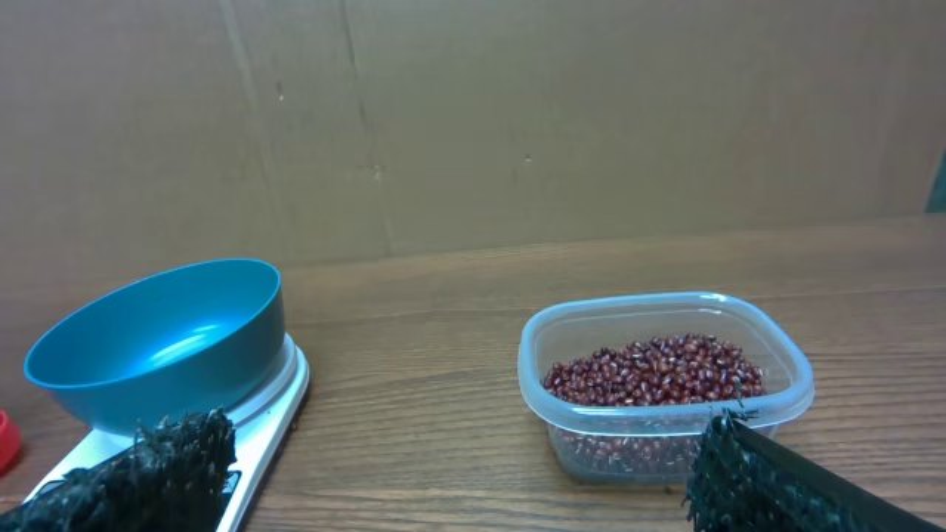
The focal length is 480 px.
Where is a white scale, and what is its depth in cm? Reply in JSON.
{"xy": [260, 415], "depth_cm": 35.2}
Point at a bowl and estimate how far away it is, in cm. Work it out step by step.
Location: (648, 435)
Endpoints: (524, 397), (812, 377)
Span in pixels = √((812 - 524)² + (397 - 377)²) = 289 px
Physical span ≈ 15.1 cm
Depth = focal length × physical span / span in pixels = 480 × 15.1 / 289 = 25.1 cm
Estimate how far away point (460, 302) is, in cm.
51.5
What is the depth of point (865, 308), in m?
0.417
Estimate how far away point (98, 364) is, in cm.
37.1
